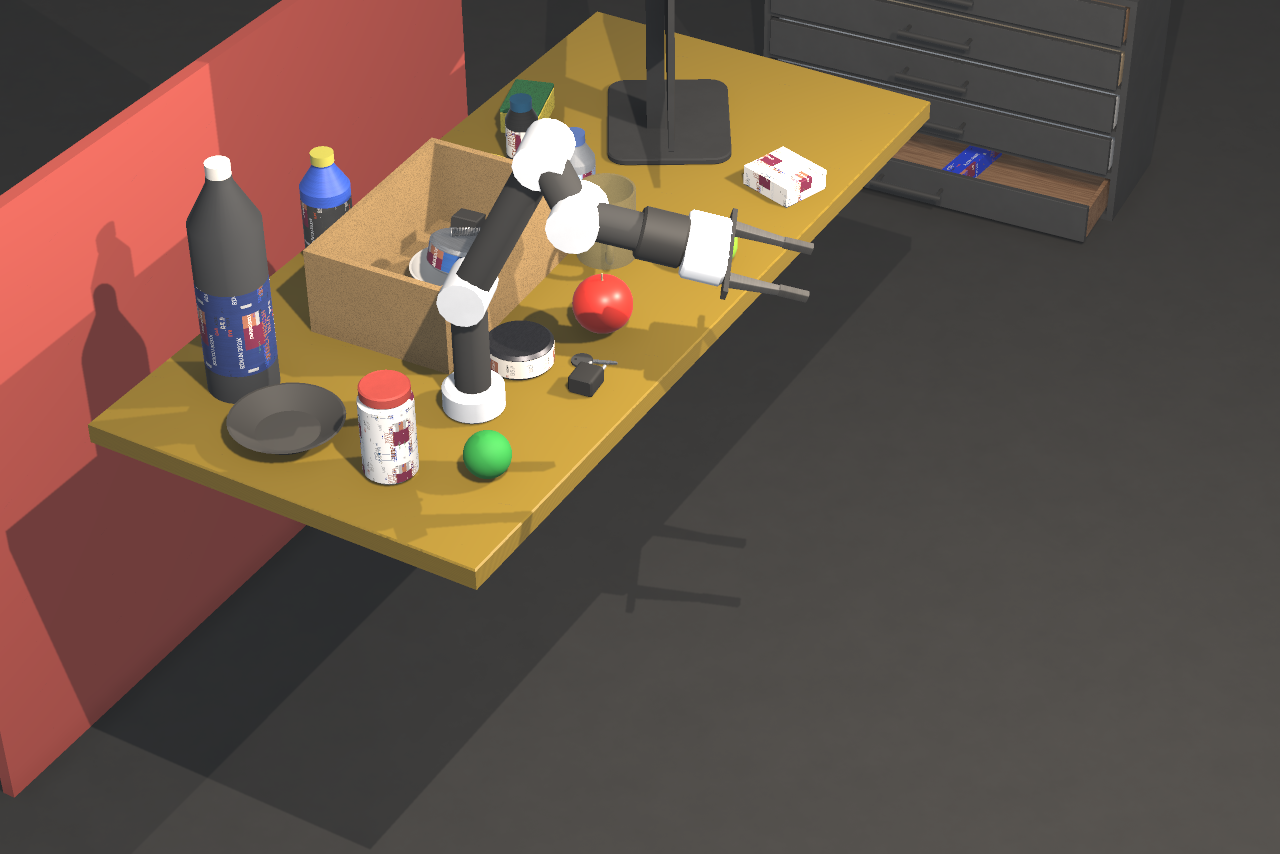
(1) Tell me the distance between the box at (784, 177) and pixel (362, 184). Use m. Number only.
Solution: 0.78
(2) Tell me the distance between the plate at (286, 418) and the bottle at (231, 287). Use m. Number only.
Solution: 0.18
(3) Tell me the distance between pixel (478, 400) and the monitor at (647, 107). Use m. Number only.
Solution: 0.69
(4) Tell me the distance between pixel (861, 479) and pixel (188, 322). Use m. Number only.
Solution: 1.15
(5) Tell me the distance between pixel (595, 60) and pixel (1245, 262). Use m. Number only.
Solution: 1.48
